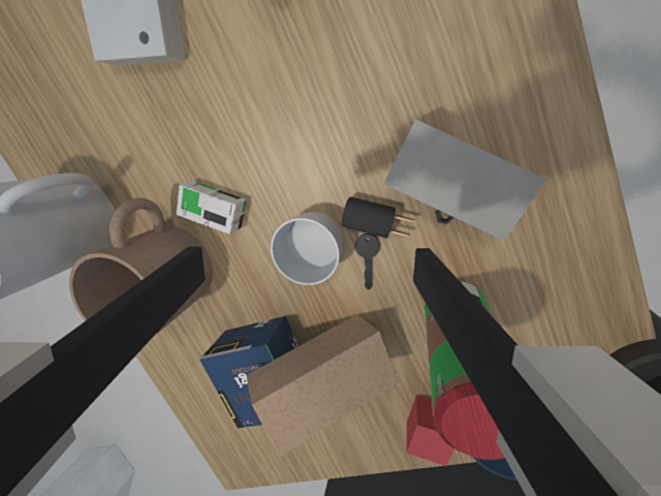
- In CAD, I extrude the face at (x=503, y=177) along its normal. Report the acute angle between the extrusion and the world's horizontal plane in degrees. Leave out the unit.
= 90
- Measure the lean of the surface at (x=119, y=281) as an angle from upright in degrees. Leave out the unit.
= 0
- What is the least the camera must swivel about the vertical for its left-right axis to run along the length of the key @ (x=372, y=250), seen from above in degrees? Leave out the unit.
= 78
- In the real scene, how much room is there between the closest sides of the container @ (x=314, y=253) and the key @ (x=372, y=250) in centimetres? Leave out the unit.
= 1
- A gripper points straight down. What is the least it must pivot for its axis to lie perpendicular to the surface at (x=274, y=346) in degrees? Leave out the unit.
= 89
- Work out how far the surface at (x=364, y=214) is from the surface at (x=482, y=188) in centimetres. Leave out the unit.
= 9
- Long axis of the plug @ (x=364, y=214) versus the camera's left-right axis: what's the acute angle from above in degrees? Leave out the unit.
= 11
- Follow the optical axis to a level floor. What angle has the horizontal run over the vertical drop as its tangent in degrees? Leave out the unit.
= 24
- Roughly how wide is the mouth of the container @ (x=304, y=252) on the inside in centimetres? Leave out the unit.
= 6
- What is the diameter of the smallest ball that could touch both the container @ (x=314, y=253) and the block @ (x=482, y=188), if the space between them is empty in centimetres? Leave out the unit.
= 6
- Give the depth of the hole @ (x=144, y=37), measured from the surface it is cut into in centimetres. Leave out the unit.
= 1
